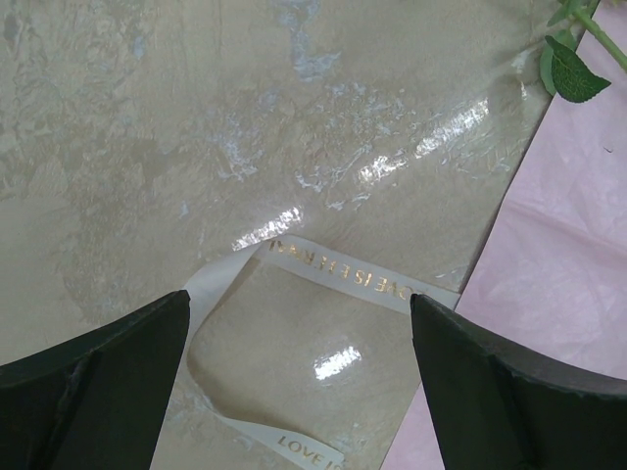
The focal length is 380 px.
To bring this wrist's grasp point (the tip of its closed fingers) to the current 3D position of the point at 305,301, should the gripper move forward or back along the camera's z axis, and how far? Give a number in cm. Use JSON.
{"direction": "forward", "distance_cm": 11.9}

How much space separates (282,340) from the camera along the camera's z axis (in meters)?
0.270

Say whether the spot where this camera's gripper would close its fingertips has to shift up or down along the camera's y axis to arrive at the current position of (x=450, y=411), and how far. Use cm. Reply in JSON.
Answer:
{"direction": "down", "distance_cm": 2.4}

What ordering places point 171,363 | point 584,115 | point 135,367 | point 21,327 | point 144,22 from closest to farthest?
1. point 135,367
2. point 171,363
3. point 584,115
4. point 144,22
5. point 21,327

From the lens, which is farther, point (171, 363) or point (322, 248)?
point (322, 248)

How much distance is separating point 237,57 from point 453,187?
17.2 cm

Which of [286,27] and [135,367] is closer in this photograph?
[135,367]

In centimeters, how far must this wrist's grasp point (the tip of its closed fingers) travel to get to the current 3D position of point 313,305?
12.1

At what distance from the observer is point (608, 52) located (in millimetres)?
239

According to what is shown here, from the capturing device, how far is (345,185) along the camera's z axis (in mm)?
260

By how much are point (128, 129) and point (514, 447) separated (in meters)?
0.290

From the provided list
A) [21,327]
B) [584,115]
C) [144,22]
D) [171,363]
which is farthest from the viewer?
[21,327]

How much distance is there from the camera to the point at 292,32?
0.257 m

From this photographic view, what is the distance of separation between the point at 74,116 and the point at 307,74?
171 mm

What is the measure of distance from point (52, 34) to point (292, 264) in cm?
24.0

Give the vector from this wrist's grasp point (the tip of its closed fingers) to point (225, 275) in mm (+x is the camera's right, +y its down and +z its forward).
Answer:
(-53, 0, 102)

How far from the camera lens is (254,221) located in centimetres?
26.7

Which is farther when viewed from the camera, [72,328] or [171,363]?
[72,328]

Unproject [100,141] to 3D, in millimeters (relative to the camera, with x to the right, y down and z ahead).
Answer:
(-159, -70, 274)

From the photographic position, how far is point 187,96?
10.48 inches

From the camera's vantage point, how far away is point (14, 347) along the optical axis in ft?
0.951

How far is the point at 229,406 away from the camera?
0.277 meters

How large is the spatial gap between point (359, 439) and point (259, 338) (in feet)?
0.332

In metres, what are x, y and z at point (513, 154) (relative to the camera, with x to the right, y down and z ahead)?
(0.127, -0.055, 0.249)

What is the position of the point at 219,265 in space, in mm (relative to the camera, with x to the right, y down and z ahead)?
(-67, 18, 254)

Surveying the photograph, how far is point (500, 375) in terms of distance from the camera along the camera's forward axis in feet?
0.255

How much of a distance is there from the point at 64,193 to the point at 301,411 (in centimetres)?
23.6
